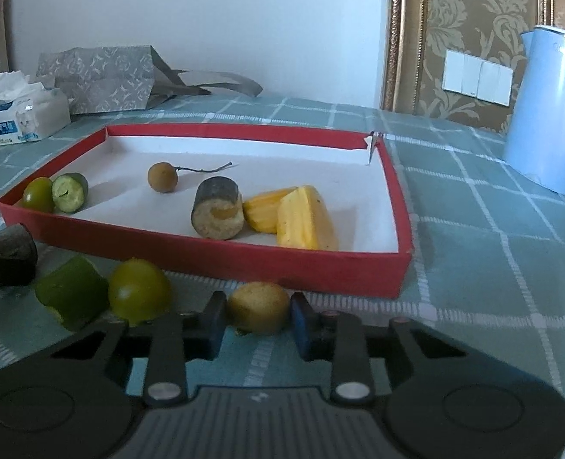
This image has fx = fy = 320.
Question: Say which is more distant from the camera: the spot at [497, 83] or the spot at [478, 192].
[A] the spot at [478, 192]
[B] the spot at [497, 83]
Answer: [B]

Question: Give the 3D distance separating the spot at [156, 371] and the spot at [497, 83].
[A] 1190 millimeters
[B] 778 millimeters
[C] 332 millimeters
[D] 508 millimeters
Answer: [B]

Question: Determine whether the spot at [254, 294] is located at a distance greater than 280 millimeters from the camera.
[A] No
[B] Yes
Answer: [A]

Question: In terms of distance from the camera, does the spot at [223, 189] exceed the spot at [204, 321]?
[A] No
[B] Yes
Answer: [B]

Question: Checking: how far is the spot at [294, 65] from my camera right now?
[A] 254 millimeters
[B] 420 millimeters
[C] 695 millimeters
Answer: [C]

